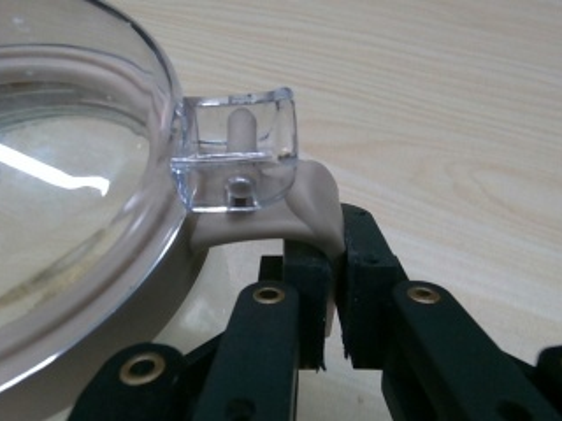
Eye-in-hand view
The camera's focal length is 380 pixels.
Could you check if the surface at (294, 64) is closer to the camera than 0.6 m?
Yes.
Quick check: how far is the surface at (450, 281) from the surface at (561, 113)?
0.151 m.
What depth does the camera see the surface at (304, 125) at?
0.214 m.
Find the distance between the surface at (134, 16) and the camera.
0.277 m.
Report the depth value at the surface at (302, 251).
0.084 m.
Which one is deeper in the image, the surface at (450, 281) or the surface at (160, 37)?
The surface at (160, 37).
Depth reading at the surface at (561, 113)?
0.228 m.
